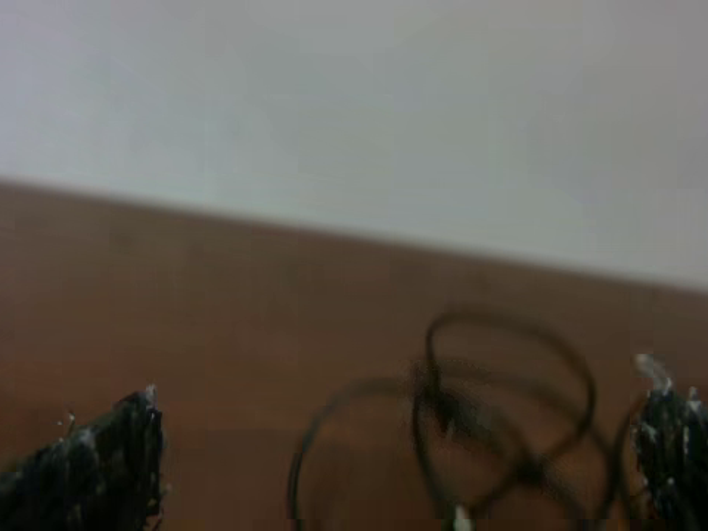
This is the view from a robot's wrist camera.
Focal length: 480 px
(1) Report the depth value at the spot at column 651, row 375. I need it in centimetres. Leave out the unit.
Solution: 41.9
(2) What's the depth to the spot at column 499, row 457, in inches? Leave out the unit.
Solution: 12.6
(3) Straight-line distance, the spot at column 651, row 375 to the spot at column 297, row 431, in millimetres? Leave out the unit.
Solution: 325
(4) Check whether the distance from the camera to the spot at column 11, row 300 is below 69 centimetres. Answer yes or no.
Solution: yes
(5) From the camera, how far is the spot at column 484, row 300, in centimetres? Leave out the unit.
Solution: 51.1
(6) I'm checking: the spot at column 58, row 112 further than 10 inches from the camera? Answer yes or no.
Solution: yes
